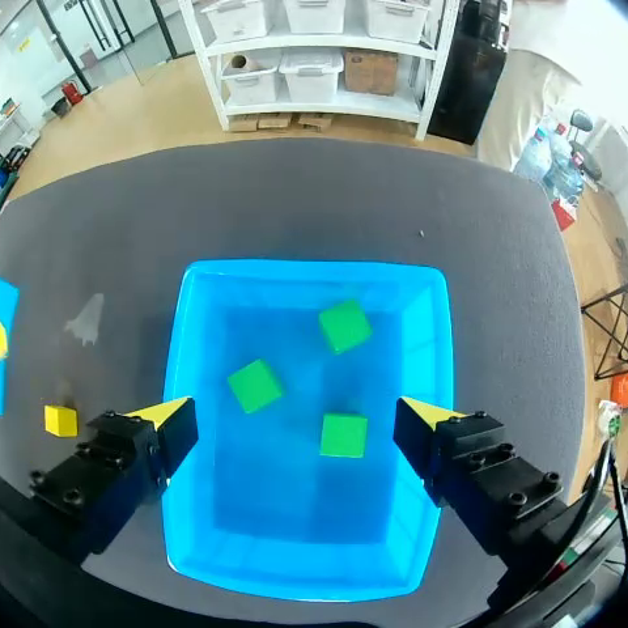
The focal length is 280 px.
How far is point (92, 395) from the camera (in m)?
0.219
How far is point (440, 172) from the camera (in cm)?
26.9
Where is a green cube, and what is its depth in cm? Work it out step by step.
Pixel: (254, 385)
Endpoints: (244, 368), (265, 404)
Size in the image = sqrt((265 - 244)^2 + (404 - 368)^2) = 42 px
Physical size: about 3.0 cm
Distance = focal length * physical size / size in the image = 280 * 3.0 / 42 = 20.0 cm
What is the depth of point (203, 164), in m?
0.296
